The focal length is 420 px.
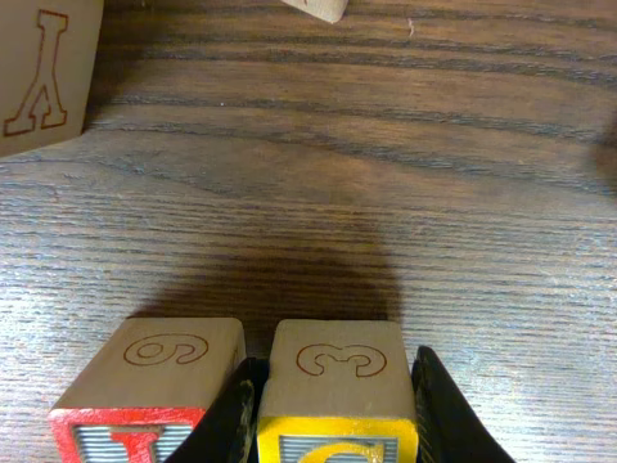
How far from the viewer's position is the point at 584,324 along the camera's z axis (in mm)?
101

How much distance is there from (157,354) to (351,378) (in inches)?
1.63

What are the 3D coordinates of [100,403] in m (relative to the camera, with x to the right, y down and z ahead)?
(-0.038, 0.032, 0.079)

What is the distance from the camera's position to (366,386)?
78 mm

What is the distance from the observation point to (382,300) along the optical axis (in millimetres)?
101

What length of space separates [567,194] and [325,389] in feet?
0.221

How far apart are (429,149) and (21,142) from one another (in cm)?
7.5

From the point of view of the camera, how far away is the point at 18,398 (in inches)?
4.56

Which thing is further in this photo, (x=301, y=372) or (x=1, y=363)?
(x=1, y=363)

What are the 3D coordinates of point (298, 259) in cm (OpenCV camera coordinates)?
(-0.2, 0.6, 9.8)

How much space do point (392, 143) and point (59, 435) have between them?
0.086 m

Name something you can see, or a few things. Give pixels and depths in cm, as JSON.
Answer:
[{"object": "red block", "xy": [162, 380], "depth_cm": 8.3}, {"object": "yellow block", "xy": [336, 386], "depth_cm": 7.9}]

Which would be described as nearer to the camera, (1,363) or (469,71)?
(469,71)

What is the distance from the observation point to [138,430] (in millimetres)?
78

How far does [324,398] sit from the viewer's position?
0.076 metres

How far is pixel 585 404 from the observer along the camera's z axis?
11.0 cm

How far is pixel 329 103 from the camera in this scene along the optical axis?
0.085 meters
